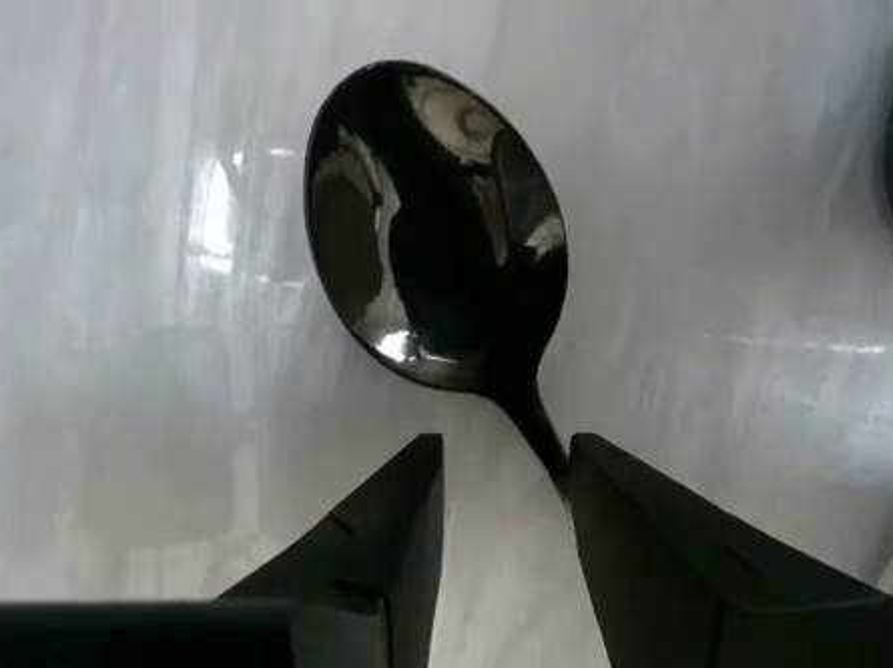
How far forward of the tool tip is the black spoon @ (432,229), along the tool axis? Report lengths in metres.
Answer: 0.017 m
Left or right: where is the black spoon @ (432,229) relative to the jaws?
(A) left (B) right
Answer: A
